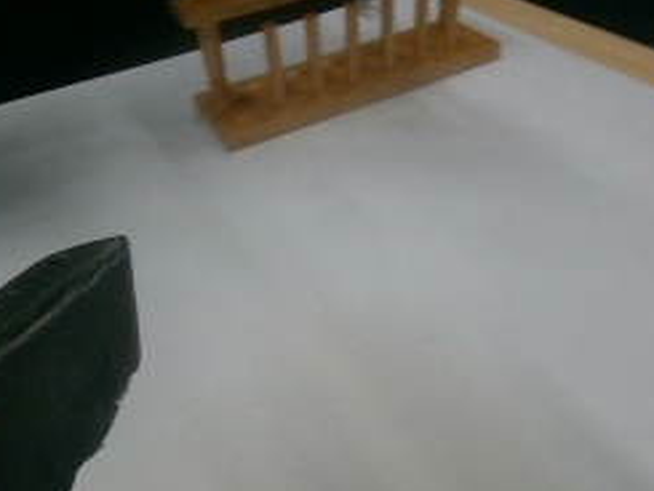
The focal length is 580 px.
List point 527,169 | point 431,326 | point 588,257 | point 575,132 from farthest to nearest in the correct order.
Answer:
point 575,132, point 527,169, point 588,257, point 431,326

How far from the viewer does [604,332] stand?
0.26 m

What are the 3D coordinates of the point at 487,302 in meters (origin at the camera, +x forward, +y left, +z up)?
(0.279, -0.078, -0.028)

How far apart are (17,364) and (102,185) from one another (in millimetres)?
337

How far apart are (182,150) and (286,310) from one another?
17.1cm

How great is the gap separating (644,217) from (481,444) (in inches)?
6.81

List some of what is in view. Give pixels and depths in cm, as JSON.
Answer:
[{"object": "white mat", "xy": [396, 254], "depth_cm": 30.9}, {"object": "wooden rack", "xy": [351, 62], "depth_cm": 41.9}]

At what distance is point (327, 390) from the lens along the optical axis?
251 mm

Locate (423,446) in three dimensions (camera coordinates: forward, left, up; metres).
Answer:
(0.227, -0.038, -0.079)

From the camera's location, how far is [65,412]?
75 millimetres

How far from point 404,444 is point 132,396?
119 millimetres

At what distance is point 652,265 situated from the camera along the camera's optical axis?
0.938 feet

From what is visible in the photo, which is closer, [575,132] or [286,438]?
[286,438]

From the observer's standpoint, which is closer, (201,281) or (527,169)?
(201,281)

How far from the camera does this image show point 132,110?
452mm

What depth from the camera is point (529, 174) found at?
0.35m

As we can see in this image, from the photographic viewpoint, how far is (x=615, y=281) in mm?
280

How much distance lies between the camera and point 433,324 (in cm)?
27.2
